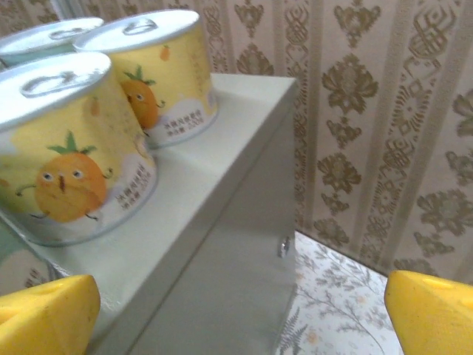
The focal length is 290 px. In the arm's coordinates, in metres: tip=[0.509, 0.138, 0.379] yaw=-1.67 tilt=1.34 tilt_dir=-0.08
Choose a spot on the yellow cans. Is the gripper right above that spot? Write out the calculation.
Yellow cans: pixel (66, 149)
Spot straight below the gripper: (246, 305)
Gap right in the image ≈ -0.062 m
Gap up in the image ≈ 0.041 m
Image right, in the arm's axes = (cos(yaw), sin(yaw)) = (cos(-1.67), sin(-1.67)) = (-0.099, -0.995)
Image up, in the arm's axes = (-sin(yaw), cos(yaw)) = (0.995, -0.099)
Move = gap right × image right + gap up × image up = -0.062 × (-0.099, -0.995) + 0.041 × (0.995, -0.099) = (0.047, 0.058) m
Goal = tip + move = (0.509, 0.138) + (0.047, 0.058) = (0.556, 0.196) m
Length of the move = √(0.047² + 0.058²) = 0.075 m
Lined up (within 0.02 m)? 0.075 ≥ 0.02, so no
